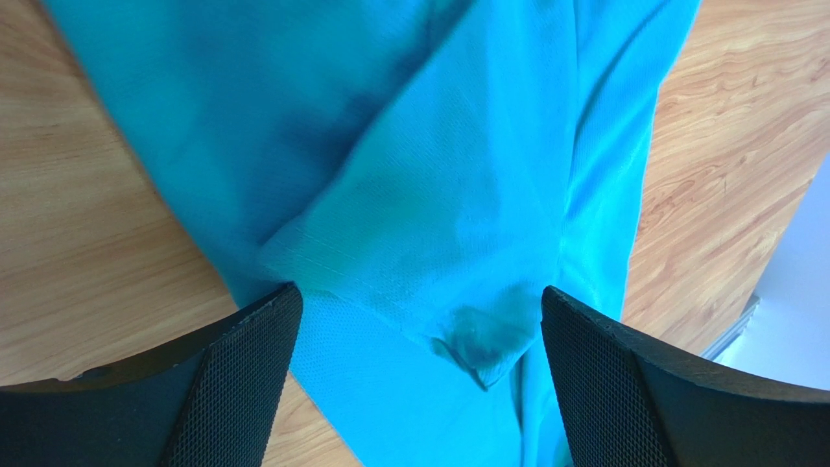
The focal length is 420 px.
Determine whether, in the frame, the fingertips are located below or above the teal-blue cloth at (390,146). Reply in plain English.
The fingertips appear below the teal-blue cloth at (390,146) in the frame.

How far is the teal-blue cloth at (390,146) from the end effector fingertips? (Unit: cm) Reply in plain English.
About 5.1 centimetres.

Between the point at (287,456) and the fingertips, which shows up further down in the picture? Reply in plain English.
The point at (287,456) is further down in the picture.

